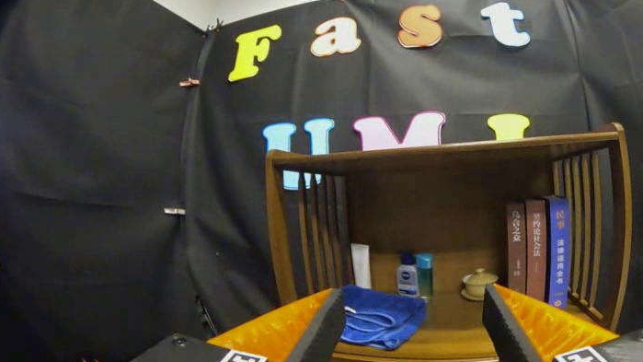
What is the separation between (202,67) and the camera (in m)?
1.421

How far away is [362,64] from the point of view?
121.2 centimetres

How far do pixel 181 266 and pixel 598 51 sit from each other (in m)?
2.140

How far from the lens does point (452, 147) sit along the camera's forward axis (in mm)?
379

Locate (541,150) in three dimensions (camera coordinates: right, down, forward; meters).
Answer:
(0.336, -0.053, 0.374)

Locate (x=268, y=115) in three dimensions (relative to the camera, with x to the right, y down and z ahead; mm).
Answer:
(-247, -318, 1291)

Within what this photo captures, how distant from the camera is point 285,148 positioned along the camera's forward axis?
48.98 inches

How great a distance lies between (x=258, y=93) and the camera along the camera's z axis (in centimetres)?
132.3

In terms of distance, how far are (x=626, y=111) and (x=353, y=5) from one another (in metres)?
1.389

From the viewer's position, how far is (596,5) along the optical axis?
68.8 centimetres

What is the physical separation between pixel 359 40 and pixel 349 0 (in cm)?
35.0

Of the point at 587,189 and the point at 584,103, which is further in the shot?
the point at 584,103

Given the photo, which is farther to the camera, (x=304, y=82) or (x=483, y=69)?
(x=304, y=82)

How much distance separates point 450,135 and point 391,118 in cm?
24.4

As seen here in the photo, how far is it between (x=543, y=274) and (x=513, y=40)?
1.158 m

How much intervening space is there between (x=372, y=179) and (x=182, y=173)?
963mm

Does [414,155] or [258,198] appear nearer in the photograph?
[414,155]

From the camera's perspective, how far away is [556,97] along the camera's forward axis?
0.883 m

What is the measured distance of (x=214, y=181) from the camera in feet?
4.337

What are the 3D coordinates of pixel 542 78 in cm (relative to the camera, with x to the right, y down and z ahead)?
(86.8, -48.7, 91.4)

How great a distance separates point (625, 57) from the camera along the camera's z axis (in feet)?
1.958

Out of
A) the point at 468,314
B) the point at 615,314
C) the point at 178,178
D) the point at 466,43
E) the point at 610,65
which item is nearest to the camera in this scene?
the point at 615,314

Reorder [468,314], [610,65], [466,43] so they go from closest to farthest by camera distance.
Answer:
[468,314], [610,65], [466,43]
